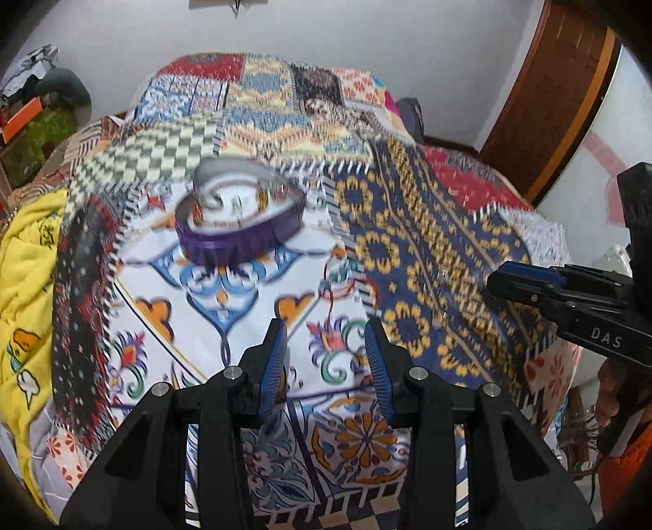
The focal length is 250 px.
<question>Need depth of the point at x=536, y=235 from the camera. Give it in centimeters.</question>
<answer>19.9 centimeters.</answer>
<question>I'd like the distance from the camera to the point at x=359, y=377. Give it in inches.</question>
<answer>5.6 inches.</answer>
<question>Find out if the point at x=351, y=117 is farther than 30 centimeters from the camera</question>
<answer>Yep.</answer>
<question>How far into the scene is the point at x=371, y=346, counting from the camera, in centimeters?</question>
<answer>9.9 centimeters.</answer>
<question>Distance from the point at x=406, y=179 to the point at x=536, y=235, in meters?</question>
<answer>0.168 meters.</answer>
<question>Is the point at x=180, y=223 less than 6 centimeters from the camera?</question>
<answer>Nope.</answer>
